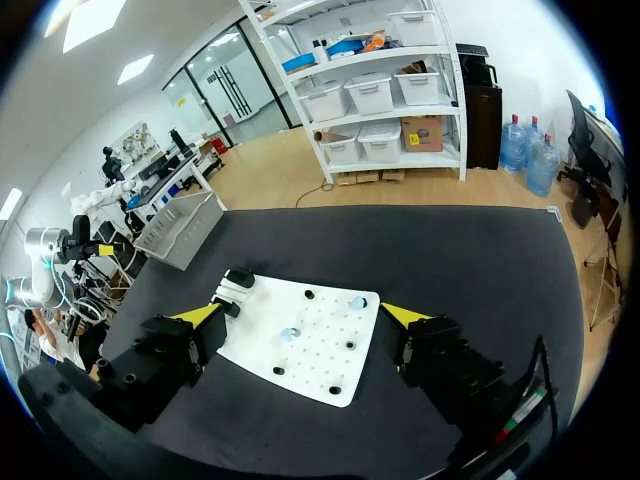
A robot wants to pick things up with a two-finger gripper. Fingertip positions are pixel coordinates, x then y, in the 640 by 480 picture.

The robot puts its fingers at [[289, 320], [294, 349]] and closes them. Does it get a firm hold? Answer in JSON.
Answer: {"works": true}

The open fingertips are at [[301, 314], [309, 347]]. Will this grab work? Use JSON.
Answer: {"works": false, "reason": "misses"}

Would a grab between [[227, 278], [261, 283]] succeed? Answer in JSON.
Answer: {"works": true}

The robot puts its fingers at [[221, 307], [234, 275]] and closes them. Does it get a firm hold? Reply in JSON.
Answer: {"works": false, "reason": "blocked"}

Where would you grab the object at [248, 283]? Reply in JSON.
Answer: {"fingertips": [[237, 298], [250, 265]]}

